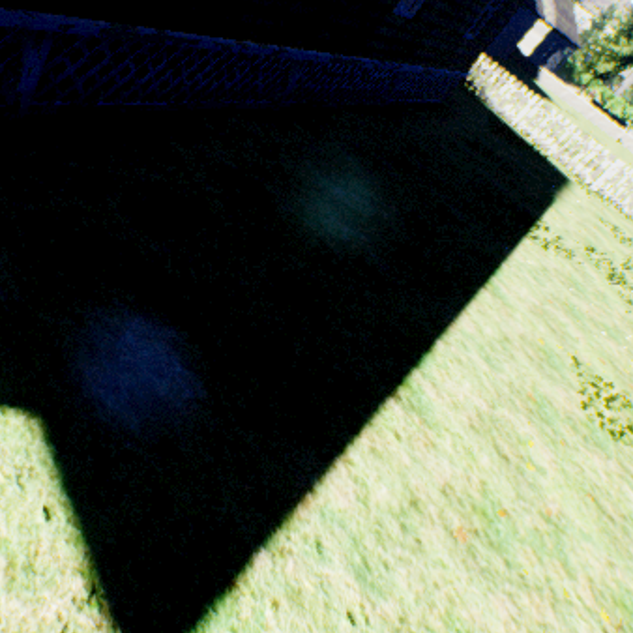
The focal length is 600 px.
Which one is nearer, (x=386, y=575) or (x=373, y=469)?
(x=386, y=575)

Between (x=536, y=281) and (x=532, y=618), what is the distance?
7.05 metres

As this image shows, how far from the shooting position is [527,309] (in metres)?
9.69

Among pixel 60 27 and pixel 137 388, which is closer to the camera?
pixel 137 388

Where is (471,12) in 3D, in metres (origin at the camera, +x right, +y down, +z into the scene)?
(3.42, -6.91, 13.56)

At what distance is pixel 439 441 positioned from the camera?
582 centimetres

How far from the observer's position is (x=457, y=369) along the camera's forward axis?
7010mm

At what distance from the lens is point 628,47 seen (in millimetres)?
44919

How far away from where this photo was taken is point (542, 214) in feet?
49.3

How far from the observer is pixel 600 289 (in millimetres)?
13060

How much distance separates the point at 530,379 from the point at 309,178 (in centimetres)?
391

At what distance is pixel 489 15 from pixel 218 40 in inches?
421

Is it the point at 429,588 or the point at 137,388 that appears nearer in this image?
the point at 137,388

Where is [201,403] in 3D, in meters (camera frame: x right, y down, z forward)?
(-0.86, 0.62, 4.35)

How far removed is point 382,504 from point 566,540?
2.20m

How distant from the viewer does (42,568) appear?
9.73 ft

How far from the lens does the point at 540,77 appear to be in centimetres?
4690

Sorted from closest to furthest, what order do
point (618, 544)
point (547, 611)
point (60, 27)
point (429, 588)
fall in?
point (429, 588) → point (60, 27) → point (547, 611) → point (618, 544)

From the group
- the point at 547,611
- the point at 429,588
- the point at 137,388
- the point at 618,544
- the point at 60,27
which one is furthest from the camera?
the point at 618,544

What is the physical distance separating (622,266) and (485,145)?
4.82 m

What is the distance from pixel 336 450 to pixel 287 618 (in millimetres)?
1468

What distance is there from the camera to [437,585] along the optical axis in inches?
180

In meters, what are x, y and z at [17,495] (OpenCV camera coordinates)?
(-1.61, 0.95, 3.12)
